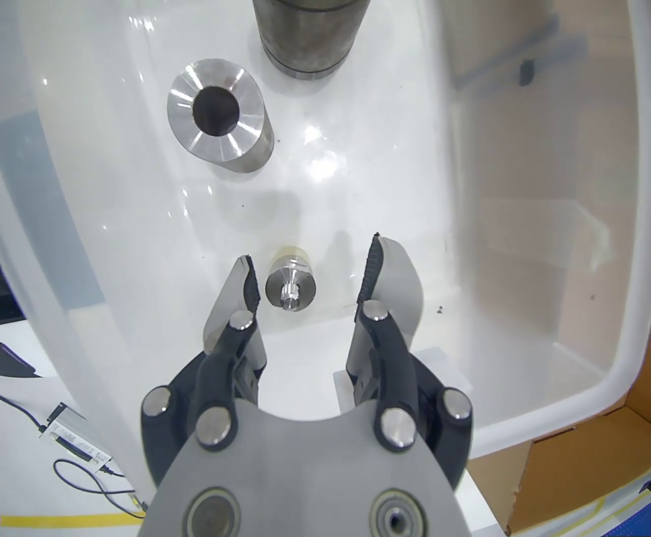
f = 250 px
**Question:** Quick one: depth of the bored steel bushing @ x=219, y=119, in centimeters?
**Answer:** Depth: 9.9 centimeters.

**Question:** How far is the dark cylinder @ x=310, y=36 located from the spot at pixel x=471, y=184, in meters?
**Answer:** approx 0.116 meters

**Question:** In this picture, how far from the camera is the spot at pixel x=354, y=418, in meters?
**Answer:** About 0.059 meters from the camera.

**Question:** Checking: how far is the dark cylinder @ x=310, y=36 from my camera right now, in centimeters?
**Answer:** Maybe 9.3 centimeters.

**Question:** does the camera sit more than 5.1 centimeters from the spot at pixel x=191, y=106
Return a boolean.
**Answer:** True

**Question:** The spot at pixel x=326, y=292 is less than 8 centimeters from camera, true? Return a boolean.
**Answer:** False

